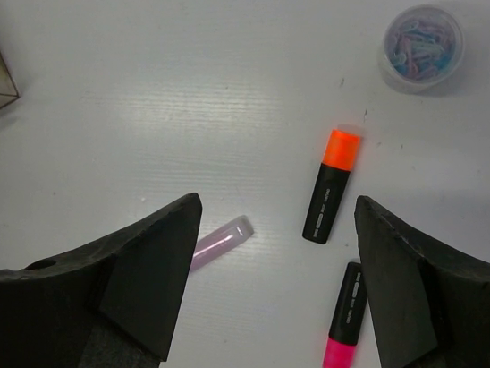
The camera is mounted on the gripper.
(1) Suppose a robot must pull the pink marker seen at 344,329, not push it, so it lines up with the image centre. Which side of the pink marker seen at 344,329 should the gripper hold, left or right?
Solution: left
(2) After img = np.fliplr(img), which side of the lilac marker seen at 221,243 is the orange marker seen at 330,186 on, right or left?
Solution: left
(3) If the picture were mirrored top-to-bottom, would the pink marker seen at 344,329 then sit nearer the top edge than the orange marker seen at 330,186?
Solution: yes
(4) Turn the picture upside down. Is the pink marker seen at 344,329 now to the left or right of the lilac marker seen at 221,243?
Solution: left
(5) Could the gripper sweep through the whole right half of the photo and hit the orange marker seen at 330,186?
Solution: yes
